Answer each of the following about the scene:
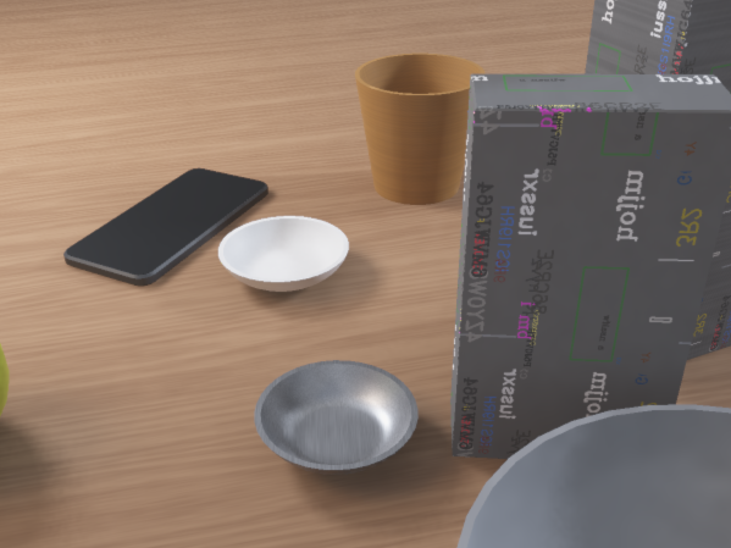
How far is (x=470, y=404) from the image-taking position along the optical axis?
0.373 meters

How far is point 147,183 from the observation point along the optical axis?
643 mm

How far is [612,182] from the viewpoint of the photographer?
1.025 feet

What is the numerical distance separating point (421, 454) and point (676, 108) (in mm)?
190

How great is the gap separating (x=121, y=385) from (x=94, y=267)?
118 mm

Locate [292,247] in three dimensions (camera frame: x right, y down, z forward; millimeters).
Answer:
(-48, -18, 548)

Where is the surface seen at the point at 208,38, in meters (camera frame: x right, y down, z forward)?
(-0.186, -0.277, 0.975)

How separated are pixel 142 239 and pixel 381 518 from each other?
27.7cm

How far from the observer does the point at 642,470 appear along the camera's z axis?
338 millimetres

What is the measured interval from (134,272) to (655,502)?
0.327m

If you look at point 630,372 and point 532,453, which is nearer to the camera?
point 532,453

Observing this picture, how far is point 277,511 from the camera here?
362 mm

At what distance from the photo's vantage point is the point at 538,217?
1.057 feet

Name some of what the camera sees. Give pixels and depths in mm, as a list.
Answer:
- bowl [336, 416]: 408 mm
- box [582, 247]: 328 mm
- cup [416, 125]: 564 mm
- phone [165, 226]: 566 mm

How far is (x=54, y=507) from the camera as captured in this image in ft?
1.193

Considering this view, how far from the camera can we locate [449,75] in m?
0.622

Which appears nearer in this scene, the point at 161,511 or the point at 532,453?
the point at 532,453
